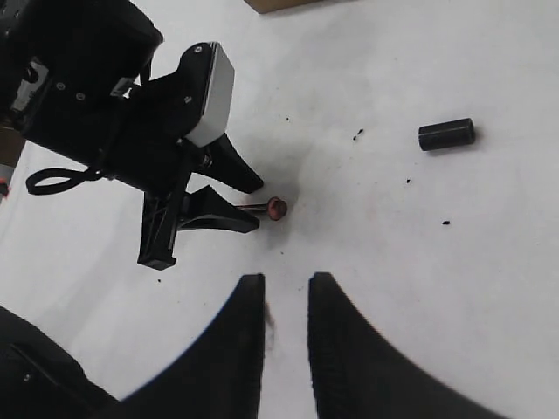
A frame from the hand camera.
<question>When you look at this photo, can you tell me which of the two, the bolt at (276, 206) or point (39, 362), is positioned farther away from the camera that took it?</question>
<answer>point (39, 362)</answer>
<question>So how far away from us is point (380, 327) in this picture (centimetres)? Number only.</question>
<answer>29.9</answer>
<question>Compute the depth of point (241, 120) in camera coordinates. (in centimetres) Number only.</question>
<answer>44.2</answer>
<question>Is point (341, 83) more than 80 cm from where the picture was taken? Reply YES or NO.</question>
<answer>NO</answer>
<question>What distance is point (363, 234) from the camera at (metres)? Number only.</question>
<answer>0.328</answer>
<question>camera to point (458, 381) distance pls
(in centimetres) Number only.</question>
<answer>26.3</answer>
